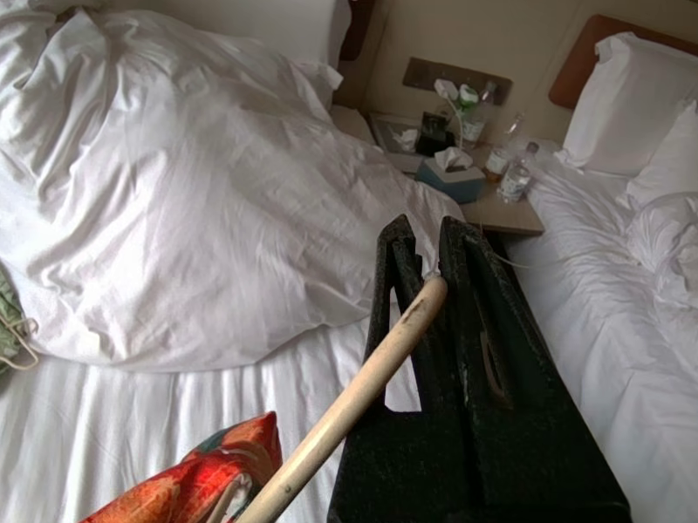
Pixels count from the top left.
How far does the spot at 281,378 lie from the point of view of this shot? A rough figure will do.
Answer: approximately 36in
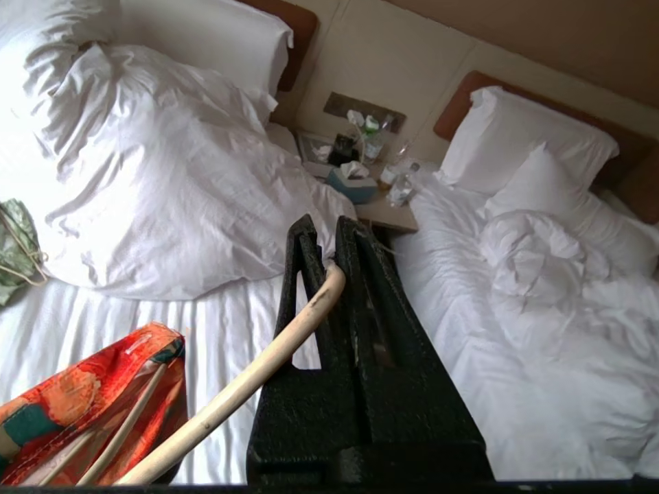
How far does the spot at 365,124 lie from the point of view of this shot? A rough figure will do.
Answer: approximately 71in
